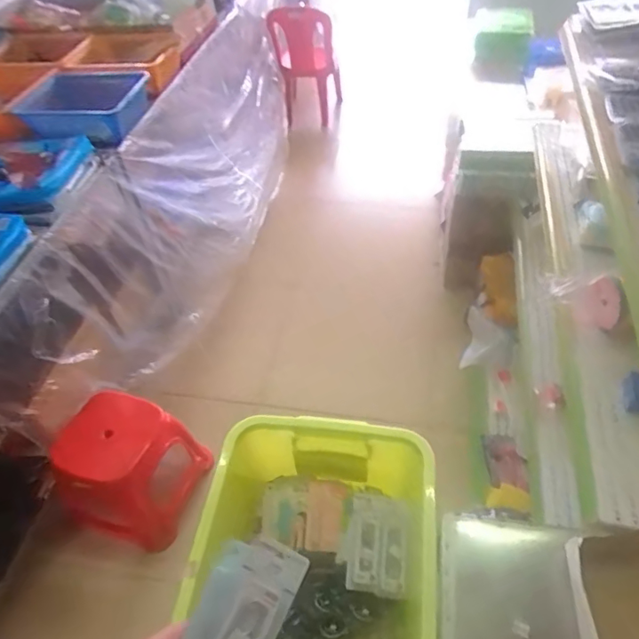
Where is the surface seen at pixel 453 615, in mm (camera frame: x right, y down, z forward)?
(188, 415, 708)

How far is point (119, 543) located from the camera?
4.884 feet

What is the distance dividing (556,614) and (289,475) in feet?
1.676

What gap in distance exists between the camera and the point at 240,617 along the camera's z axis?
47.1 cm

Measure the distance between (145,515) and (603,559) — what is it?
1.225m

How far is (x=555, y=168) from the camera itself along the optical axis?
4.796 feet

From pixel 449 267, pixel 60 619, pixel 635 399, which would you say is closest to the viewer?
pixel 635 399

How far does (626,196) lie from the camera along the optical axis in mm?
825

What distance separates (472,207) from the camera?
1.968 meters

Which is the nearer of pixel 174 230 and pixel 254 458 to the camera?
pixel 254 458

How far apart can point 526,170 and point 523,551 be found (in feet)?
4.543

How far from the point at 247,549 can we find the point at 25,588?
1.334 m

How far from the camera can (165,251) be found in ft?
5.546

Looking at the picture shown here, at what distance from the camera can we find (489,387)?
170.4 cm

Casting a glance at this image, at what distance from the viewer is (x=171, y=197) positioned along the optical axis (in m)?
1.821

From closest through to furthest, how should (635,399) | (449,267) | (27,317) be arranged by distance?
(635,399) → (27,317) → (449,267)

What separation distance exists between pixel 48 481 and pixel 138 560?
34.5 cm

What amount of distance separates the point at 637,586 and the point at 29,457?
147.1 centimetres

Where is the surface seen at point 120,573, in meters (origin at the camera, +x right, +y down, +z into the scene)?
(-0.578, 0.739, 1.479)

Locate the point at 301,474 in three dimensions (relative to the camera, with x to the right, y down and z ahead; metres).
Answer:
(-0.035, 0.309, 1.013)

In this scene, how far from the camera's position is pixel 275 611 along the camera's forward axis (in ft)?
1.542

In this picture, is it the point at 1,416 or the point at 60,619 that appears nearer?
the point at 1,416

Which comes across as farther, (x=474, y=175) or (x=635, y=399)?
(x=474, y=175)
